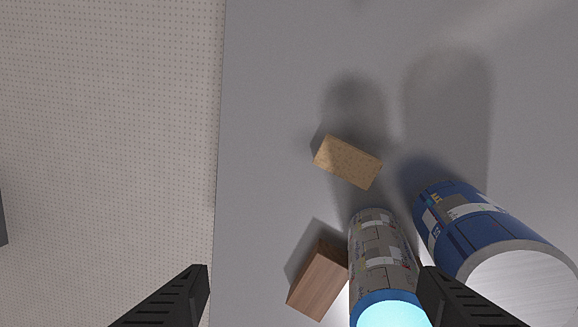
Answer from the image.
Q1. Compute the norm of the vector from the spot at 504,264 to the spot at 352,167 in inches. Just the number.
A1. 5.3

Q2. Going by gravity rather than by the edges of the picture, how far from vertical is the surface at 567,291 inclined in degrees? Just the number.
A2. 90

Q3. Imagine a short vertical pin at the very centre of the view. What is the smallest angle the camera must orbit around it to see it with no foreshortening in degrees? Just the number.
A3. 72

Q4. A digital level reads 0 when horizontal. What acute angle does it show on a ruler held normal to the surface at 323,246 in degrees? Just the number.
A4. 0

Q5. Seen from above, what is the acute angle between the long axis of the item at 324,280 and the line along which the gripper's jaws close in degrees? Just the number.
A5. 64

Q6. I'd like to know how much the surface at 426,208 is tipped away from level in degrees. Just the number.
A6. 90

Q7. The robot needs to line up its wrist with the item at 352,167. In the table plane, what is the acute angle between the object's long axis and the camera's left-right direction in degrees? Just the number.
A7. 26

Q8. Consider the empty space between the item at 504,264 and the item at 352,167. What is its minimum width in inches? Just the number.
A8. 1.8

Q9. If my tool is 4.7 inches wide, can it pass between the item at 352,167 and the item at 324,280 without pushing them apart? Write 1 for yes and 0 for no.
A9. 0

